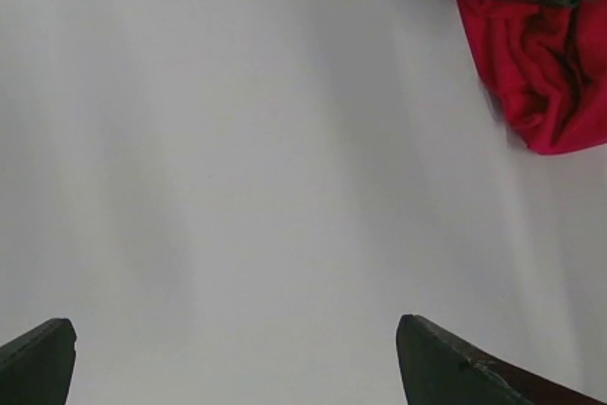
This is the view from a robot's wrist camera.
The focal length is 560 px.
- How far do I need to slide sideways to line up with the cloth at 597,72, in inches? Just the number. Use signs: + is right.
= +10.3
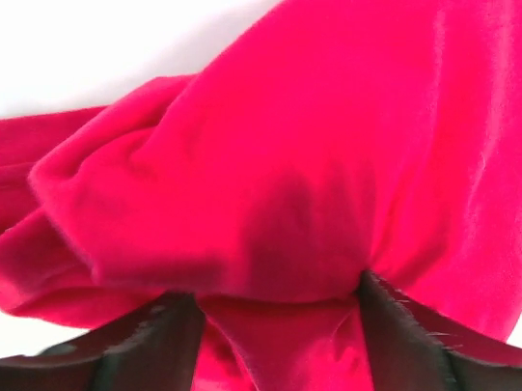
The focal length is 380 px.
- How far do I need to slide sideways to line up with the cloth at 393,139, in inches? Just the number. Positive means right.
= +1.5
